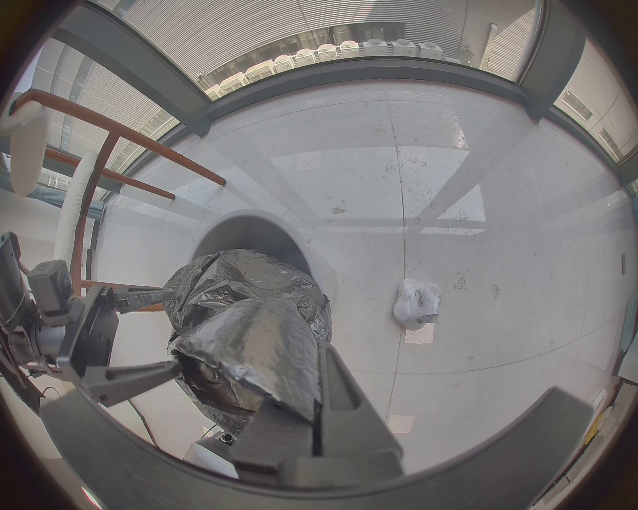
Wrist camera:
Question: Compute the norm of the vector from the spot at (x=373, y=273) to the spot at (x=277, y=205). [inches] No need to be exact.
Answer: About 13 inches apart.

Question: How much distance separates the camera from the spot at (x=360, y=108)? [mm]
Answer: I'd estimate 441 millimetres.

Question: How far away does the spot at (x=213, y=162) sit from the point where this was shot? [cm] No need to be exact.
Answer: It's 59 centimetres away.

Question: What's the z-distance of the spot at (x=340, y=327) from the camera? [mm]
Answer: About 402 millimetres from the camera.

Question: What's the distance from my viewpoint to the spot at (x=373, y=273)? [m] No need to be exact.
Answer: About 0.39 metres.

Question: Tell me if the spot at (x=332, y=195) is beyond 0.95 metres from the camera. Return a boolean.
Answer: False

